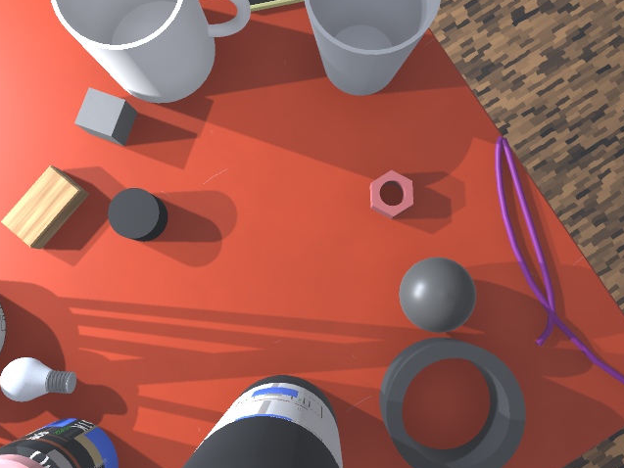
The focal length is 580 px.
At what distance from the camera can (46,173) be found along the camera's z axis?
0.461m

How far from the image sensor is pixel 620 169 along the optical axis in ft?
4.462

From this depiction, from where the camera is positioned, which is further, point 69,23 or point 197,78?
point 197,78

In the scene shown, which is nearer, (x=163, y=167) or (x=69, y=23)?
(x=69, y=23)

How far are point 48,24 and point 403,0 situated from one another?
0.296 meters

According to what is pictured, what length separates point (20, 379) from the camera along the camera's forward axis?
0.432 m

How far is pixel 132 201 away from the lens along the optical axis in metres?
0.450

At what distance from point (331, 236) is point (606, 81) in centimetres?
119.6

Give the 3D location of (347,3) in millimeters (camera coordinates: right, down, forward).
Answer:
(27, -178, 452)

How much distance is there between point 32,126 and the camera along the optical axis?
0.485 meters

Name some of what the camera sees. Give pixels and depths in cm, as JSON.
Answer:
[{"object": "cap", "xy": [137, 214], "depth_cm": 44.9}, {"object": "ball", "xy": [437, 295], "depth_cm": 40.9}, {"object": "nut", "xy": [398, 182], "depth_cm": 46.0}]

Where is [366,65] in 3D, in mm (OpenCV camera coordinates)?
(37, -113, 392)

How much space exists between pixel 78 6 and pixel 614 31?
4.454 feet

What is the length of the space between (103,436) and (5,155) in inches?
9.55

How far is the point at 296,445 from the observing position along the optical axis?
0.264 m

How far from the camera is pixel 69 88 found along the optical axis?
1.599ft

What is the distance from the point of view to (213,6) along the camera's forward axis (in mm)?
493
